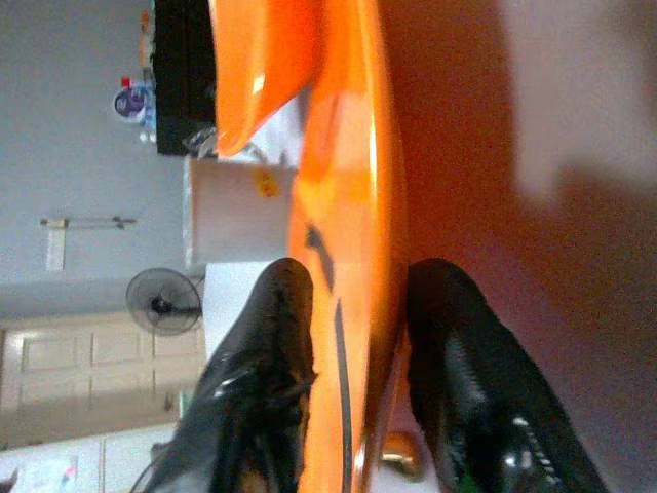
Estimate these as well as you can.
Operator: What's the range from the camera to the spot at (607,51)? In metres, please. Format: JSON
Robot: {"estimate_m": 0.081}
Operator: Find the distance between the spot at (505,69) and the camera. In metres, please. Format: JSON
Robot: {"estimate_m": 0.099}
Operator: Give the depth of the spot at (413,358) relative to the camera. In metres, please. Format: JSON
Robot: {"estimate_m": 0.076}
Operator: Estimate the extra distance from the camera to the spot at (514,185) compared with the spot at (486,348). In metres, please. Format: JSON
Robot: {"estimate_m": 0.031}
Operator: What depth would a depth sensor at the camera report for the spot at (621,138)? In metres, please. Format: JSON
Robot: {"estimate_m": 0.079}
